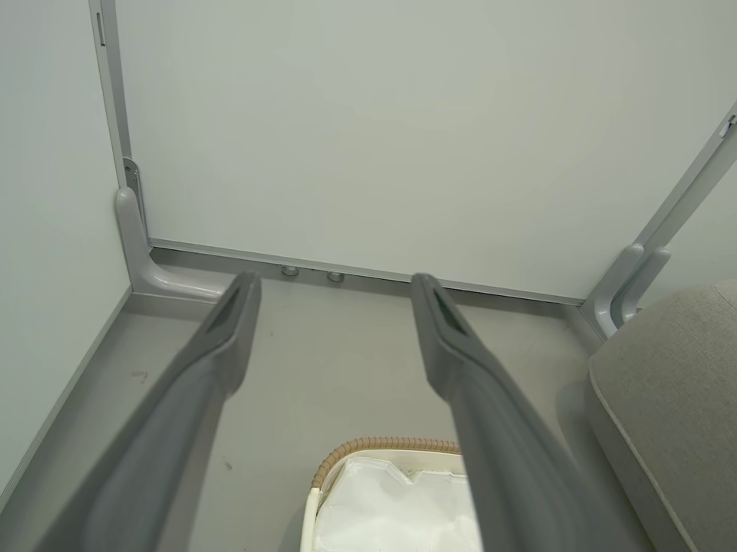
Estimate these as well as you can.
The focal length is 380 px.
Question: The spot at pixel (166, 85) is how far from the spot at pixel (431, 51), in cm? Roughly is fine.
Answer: They're about 39 cm apart.

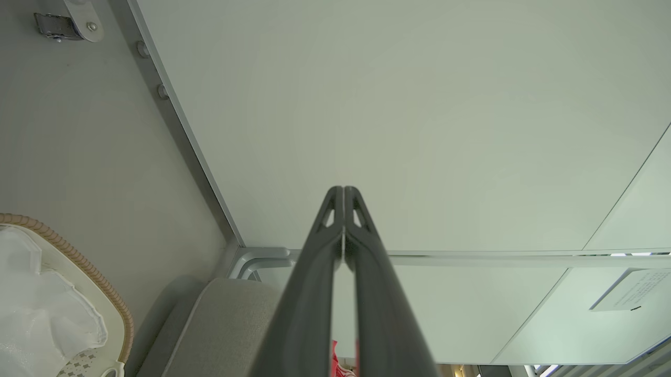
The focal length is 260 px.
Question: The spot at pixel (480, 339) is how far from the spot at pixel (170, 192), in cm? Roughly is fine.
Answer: They're about 154 cm apart.

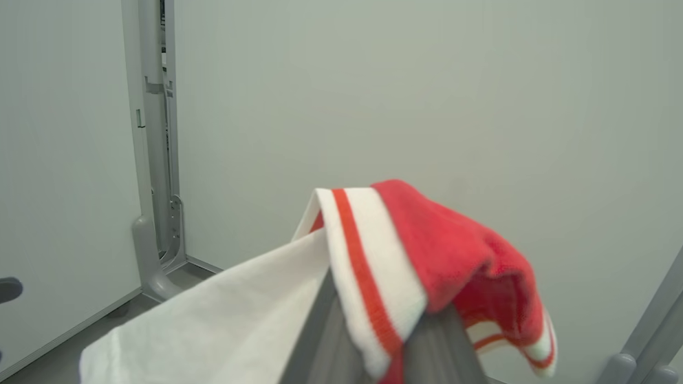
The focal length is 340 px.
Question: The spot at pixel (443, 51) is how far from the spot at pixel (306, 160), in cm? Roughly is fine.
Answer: They're about 32 cm apart.

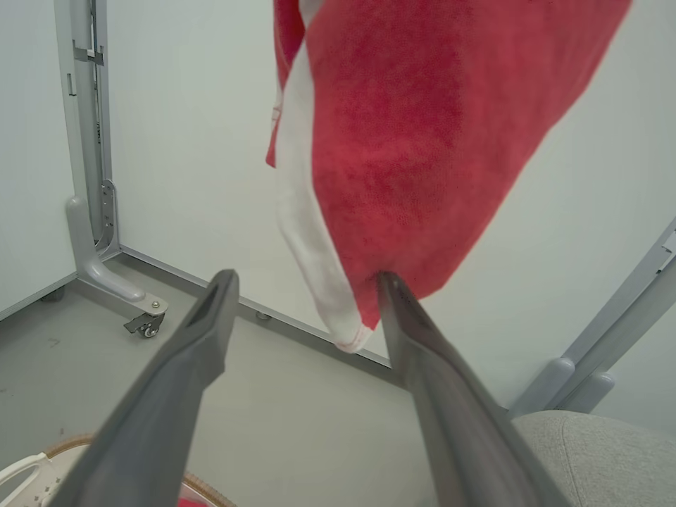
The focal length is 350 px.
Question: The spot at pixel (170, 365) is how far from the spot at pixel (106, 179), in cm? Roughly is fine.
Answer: They're about 82 cm apart.

